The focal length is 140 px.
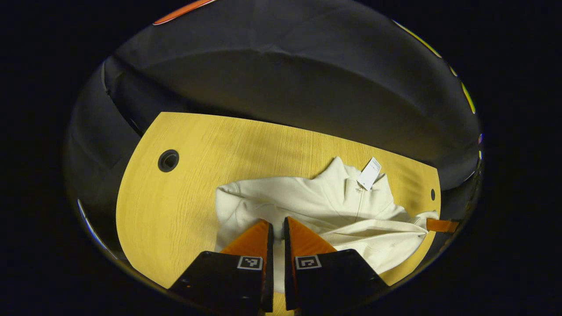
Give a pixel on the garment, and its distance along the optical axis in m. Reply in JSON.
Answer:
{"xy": [316, 202], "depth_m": 0.235}

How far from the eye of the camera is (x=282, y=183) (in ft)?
0.788

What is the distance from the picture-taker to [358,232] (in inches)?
8.04

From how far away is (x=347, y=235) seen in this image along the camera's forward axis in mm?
202

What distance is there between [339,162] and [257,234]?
0.819ft

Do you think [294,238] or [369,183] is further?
[369,183]

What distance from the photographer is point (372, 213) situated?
0.237 m

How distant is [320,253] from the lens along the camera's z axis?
2.99 inches

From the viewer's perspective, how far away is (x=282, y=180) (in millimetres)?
243

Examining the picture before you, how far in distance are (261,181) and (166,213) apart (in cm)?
22.5

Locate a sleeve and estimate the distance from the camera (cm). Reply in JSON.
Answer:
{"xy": [386, 228], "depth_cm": 20.4}

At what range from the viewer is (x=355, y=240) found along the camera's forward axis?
0.193 m

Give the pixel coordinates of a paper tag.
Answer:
[369,173]

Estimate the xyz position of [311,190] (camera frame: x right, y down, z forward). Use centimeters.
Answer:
(5.6, 5.8, 24.2)

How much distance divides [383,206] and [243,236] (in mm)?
312

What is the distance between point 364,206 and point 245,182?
9.68 inches

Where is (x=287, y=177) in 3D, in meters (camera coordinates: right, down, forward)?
(0.012, 0.031, 0.251)

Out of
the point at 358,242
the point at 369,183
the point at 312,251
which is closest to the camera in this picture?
the point at 312,251

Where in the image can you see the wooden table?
(184, 184)

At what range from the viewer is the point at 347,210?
0.780 ft
